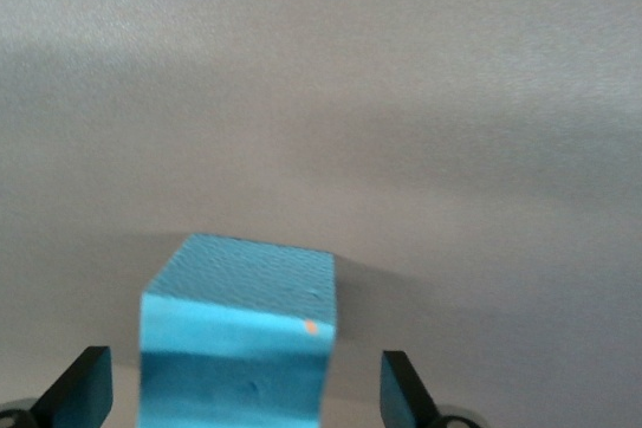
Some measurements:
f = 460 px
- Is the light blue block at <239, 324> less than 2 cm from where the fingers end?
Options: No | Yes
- No
